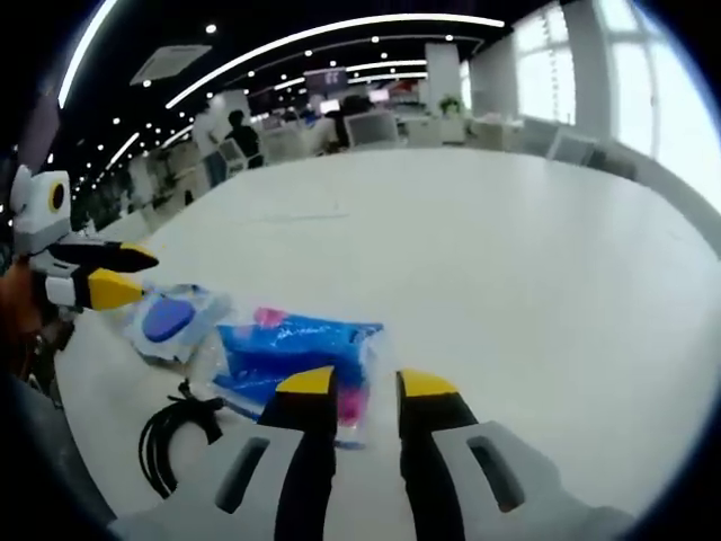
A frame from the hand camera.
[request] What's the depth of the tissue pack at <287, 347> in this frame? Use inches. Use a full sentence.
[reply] Seen from the camera, the tissue pack at <287, 347> lies at a depth of 6.2 inches.
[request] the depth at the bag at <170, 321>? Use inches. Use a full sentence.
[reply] The camera is separated from the bag at <170, 321> by 8.8 inches.
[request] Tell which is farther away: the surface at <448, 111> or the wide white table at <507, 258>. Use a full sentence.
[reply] From the camera's viewpoint, the farther of the surface at <448, 111> and the wide white table at <507, 258> is the surface at <448, 111>.
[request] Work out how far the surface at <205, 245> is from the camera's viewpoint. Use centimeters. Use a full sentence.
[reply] Looking through the camera, the surface at <205, 245> is about 40.4 centimeters away.
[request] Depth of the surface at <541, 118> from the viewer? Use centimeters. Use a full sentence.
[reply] The camera sees the surface at <541, 118> at a depth of 224.7 centimeters.
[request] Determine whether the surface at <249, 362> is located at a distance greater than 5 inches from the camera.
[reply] Yes.
